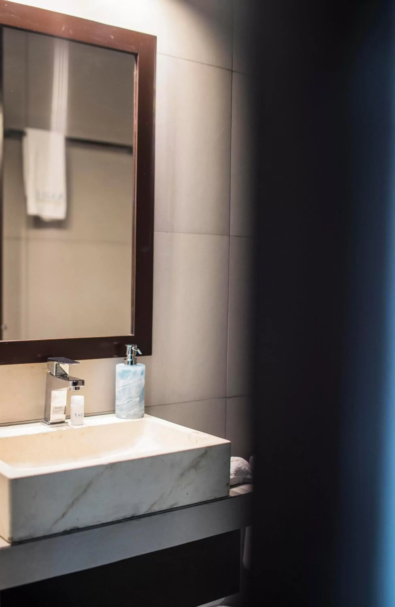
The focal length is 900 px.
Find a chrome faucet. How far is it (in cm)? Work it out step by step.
Pixel: (59, 389)
Endpoints: (53, 425), (64, 358)
Span in pixels = sqrt((64 - 53)**2 + (425 - 358)**2) = 68 px
Real span ~ 15.9 cm
Distance = focal length * real span / span in pixels = 900 * 15.9 / 68 = 210.4 cm
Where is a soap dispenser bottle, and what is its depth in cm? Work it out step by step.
Pixel: (130, 386)
Endpoints: (129, 419), (132, 343)
Span in pixels = sqrt((132 - 129)**2 + (419 - 343)**2) = 76 px
Real span ~ 18.6 cm
Distance = focal length * real span / span in pixels = 900 * 18.6 / 76 = 220.3 cm
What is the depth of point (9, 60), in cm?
208.1
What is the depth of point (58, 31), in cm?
214.2
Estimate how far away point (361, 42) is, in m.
1.022
